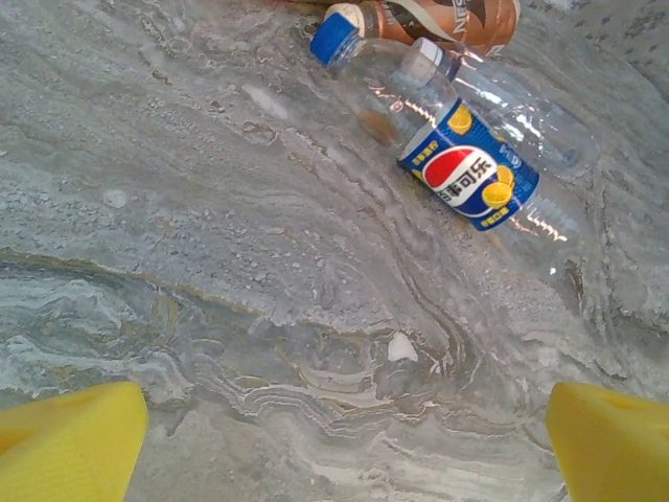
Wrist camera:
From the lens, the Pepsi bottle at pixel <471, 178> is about 257 millimetres away.
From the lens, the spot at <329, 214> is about 260 millimetres away.
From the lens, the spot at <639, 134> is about 513 millimetres away.
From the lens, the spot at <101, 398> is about 79 millimetres away.
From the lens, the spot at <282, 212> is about 245 millimetres away.
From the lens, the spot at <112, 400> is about 81 millimetres away.
